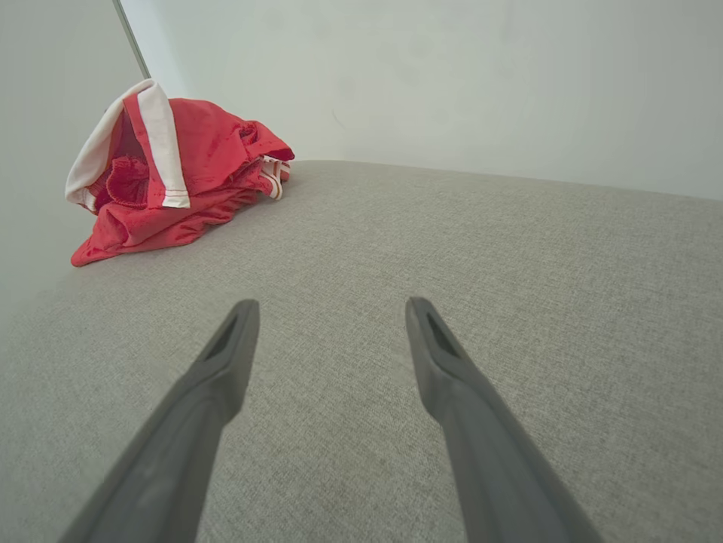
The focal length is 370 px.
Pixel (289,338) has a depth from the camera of 22.1 cm.
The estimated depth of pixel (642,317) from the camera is 18.0 cm.
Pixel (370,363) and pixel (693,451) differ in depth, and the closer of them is pixel (693,451).
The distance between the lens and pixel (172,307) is 28.5 cm.
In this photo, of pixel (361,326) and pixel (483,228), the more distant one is pixel (483,228).
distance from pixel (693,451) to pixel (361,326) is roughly 15.2 cm
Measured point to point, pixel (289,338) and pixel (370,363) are 5.7 cm apart.
